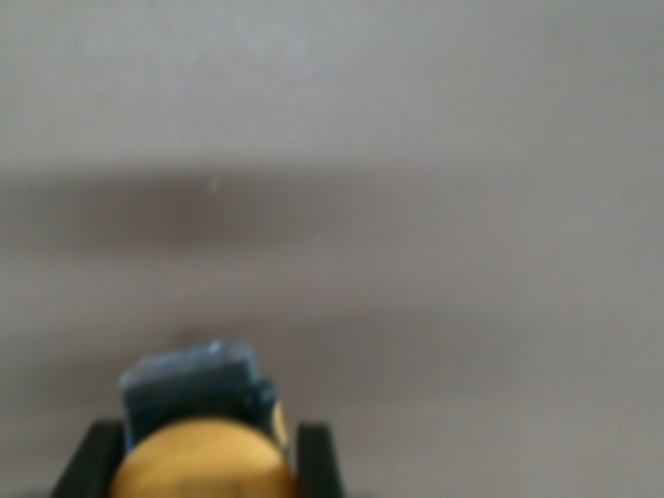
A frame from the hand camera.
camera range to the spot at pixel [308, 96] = 25 centimetres
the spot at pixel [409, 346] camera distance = 27 centimetres
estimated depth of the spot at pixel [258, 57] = 24 centimetres
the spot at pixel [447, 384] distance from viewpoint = 28 centimetres
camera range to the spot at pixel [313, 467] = 14 centimetres
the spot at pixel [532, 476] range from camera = 29 centimetres
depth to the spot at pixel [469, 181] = 27 centimetres
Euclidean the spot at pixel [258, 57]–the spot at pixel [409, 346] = 12 centimetres
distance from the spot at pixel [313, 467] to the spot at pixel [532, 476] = 18 centimetres
